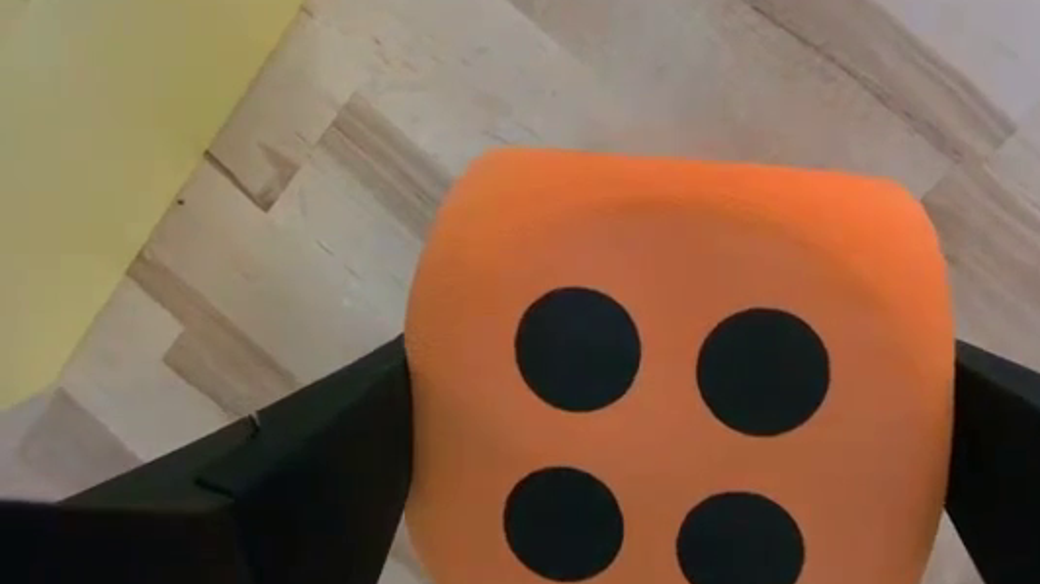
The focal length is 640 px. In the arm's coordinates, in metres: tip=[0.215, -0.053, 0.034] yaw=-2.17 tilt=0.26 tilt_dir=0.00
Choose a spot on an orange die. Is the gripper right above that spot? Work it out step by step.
Orange die: at (681, 438)
Going straight down, the gripper lands at: (676, 370)
Offset right in the image ≈ 0.002 m
Offset up in the image ≈ -0.001 m
Image right, in the arm's axes = (cos(yaw), sin(yaw)) = (cos(-2.17), sin(-2.17)) = (-0.564, -0.826)
Image up, in the arm's axes = (-sin(yaw), cos(yaw)) = (0.826, -0.564)
Move = offset right * image right + offset up * image up = 0.002 * (-0.564, -0.826) + (-0.001) * (0.826, -0.564) = (-0.002, -0.001) m
New position = tip + move = (0.215, -0.053) + (-0.002, -0.001) = (0.213, -0.054) m
Distance to move = sqrt((-0.002)^2 + (-0.001)^2) = 0.002 m
Lined up (within 0.02 m)? 0.002 < 0.02, so yes
